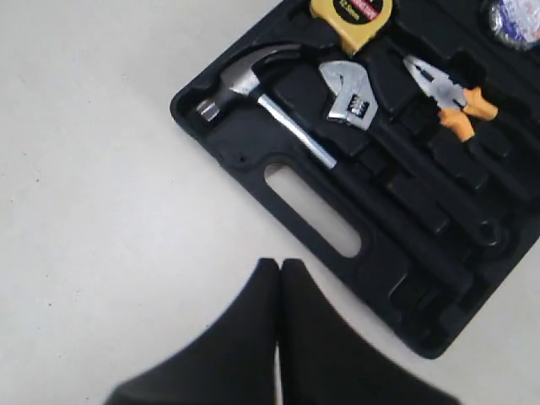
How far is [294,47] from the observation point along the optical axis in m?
0.340

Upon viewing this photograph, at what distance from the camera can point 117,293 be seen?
31.8 centimetres

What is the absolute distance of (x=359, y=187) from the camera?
0.321 metres

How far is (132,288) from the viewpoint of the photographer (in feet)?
1.045

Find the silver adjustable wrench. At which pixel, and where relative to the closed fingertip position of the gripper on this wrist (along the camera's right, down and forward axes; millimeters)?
[350, 93], offset (64, -108, 215)

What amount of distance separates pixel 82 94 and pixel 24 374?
216 mm

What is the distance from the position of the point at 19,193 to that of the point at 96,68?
0.117 metres

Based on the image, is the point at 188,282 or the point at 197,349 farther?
the point at 188,282

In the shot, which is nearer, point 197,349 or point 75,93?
point 197,349

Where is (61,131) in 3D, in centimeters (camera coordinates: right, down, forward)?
(-16.7, -4.3, 33.7)

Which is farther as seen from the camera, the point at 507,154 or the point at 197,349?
the point at 507,154

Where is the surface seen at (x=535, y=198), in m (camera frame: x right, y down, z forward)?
(0.210, 0.011, 0.331)

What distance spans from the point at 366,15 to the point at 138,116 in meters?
0.203

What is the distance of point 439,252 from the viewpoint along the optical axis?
0.317 metres

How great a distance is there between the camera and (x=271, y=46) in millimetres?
340

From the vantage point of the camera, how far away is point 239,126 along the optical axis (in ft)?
1.055

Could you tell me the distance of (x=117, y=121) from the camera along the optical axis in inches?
13.38

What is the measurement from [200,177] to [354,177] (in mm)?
123
